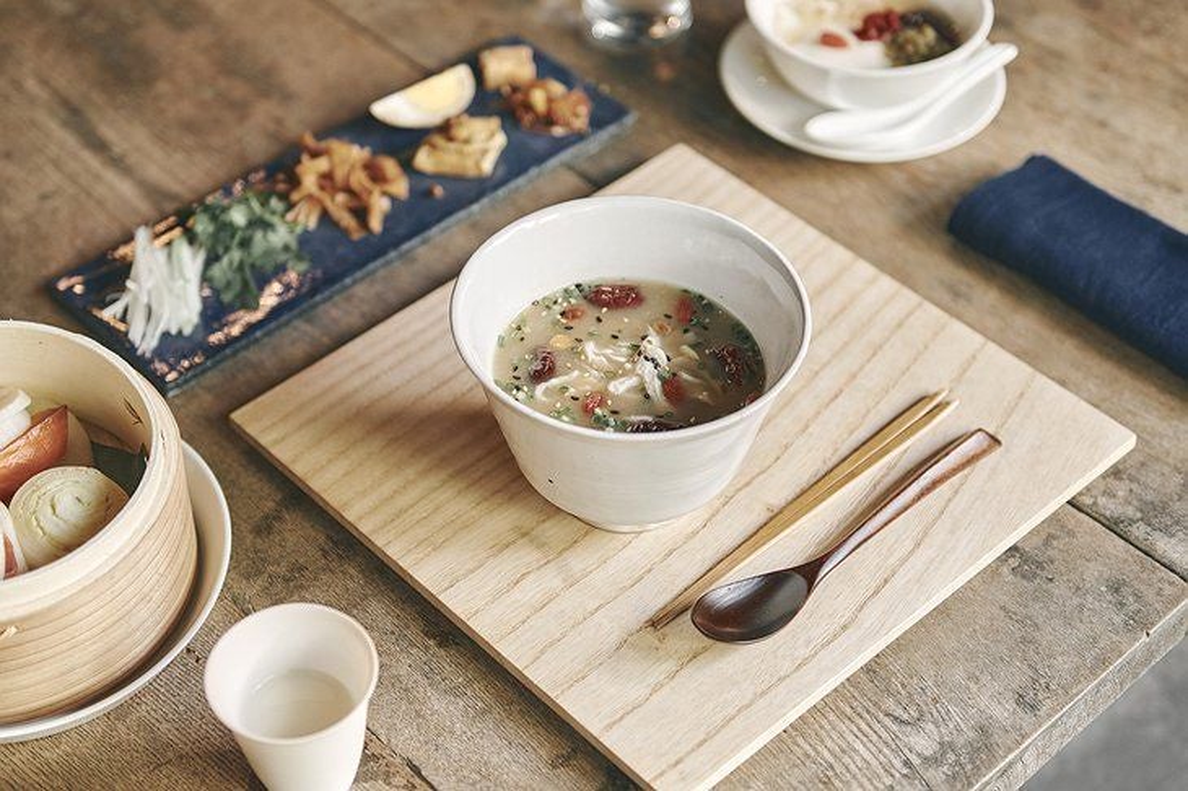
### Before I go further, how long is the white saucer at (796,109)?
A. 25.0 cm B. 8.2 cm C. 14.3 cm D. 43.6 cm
C

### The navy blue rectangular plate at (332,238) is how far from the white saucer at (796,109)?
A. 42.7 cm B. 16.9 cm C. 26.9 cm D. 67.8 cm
C

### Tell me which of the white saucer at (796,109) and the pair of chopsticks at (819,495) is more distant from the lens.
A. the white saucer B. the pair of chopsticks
A

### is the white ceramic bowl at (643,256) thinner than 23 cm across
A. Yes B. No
A

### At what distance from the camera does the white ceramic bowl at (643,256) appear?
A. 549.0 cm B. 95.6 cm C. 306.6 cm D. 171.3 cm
B

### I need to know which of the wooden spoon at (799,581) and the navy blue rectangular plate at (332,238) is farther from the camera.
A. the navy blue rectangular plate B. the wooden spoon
A

